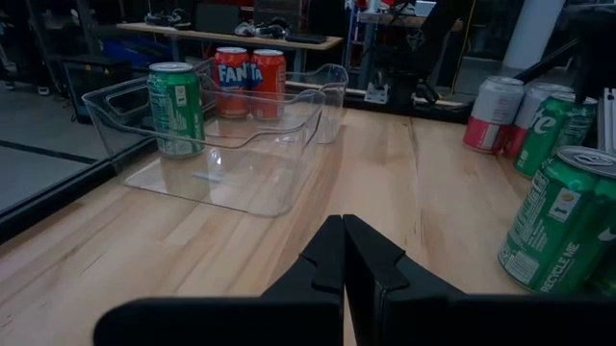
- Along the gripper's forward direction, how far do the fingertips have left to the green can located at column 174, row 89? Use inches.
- The fingertips would draw even with the green can located at column 174, row 89 after a forward move of 12.3 inches.
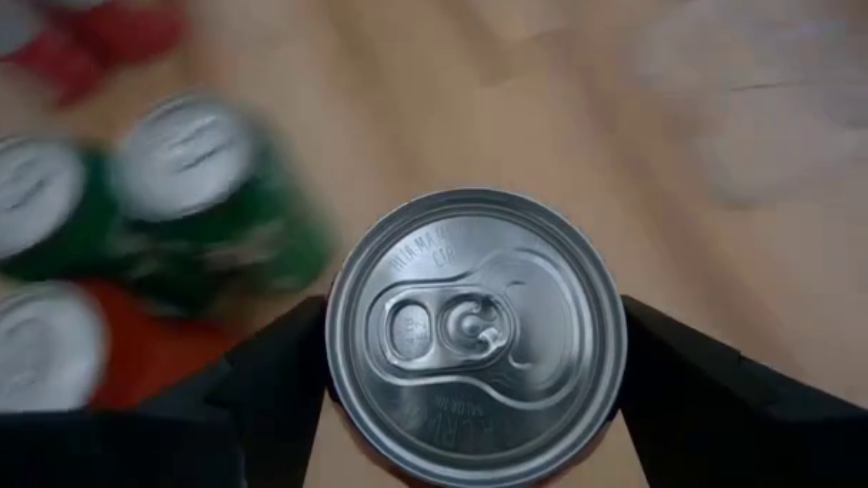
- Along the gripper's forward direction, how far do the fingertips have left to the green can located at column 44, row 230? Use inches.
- The fingertips would draw even with the green can located at column 44, row 230 after a forward move of 2.7 inches.
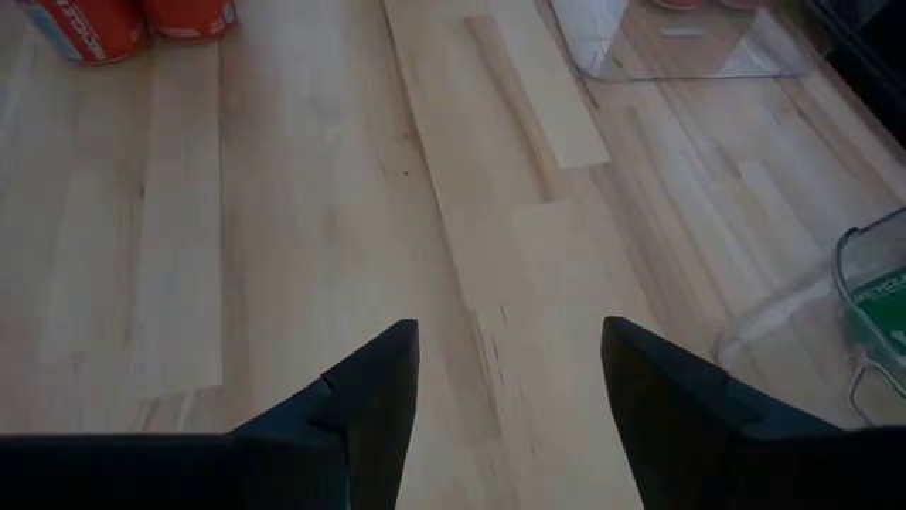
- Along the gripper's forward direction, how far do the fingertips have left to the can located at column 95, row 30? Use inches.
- The fingertips would draw even with the can located at column 95, row 30 after a forward move of 10.1 inches.
